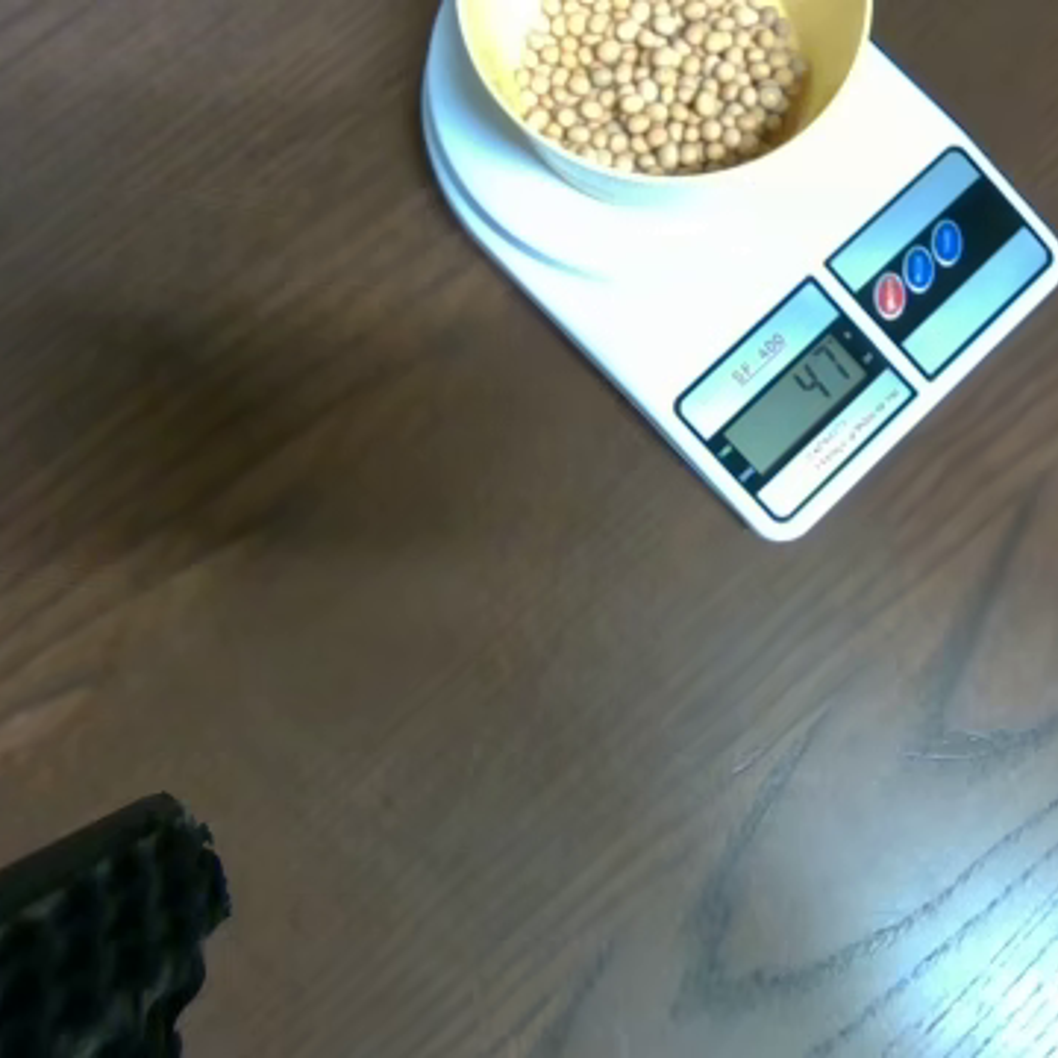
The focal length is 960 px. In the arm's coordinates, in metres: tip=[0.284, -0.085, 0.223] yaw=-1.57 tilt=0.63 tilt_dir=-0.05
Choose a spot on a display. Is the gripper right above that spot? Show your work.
Display: at (809, 389)
Where the gripper would land: (637, 746)
Offset right in the picture: about 0.056 m
Offset up in the picture: about 0.121 m
Picture right, in the arm's axes = (cos(yaw), sin(yaw)) = (cos(-1.57), sin(-1.57)) = (0.001, -1.000)
Picture up, in the arm's axes = (-sin(yaw), cos(yaw)) = (1.000, 0.001)
Move = offset right * picture right + offset up * picture up = 0.056 * (0.001, -1.000) + 0.121 * (1.000, 0.001) = (0.121, -0.056) m
Target = tip + move = (0.284, -0.085) + (0.121, -0.056) = (0.405, -0.141) m
Length of the move = sqrt(0.121^2 + (-0.056)^2) = 0.133 m
Lined up (within 0.02 m)? 0.133 >= 0.02, so no
